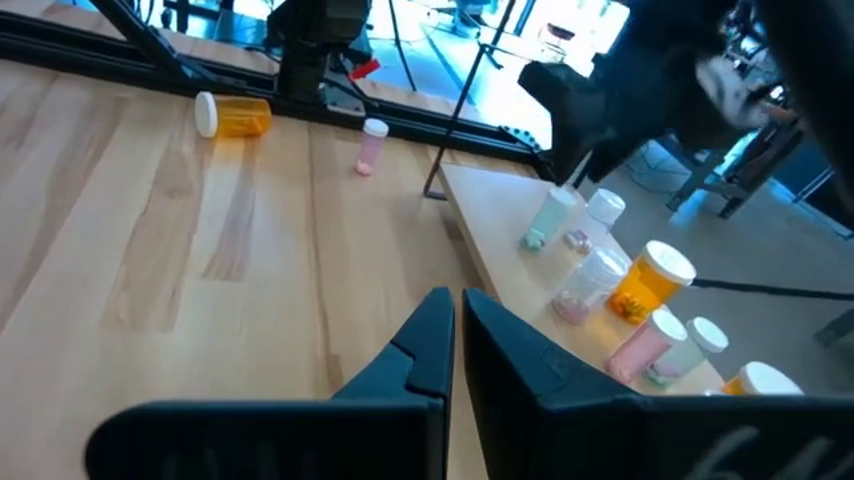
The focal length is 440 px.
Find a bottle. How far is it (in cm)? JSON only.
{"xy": [707, 342], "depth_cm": 29.9}
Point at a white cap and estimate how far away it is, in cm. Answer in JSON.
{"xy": [674, 267], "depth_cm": 35.2}
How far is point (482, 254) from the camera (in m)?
0.390
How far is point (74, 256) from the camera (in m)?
0.301
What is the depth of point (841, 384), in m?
2.070
